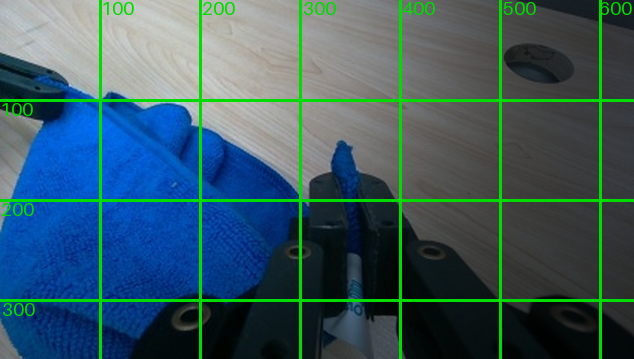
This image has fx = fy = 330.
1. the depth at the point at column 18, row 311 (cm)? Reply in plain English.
The camera is 9.4 centimetres from the point at column 18, row 311.
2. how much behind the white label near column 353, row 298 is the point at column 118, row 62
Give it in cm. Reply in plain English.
Around 19.3 centimetres, I think.
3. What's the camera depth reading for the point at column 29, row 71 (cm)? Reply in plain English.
Depth: 18.9 centimetres.
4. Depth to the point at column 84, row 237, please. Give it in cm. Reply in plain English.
The point at column 84, row 237 sits about 13.2 centimetres away.
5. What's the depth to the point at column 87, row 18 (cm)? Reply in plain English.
Its depth is about 31.7 centimetres.
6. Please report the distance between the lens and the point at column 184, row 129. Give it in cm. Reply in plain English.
It's roughly 18.9 centimetres from the lens.
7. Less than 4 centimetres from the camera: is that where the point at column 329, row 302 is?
No
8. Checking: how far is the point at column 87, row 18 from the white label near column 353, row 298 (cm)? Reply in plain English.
~38.1 centimetres
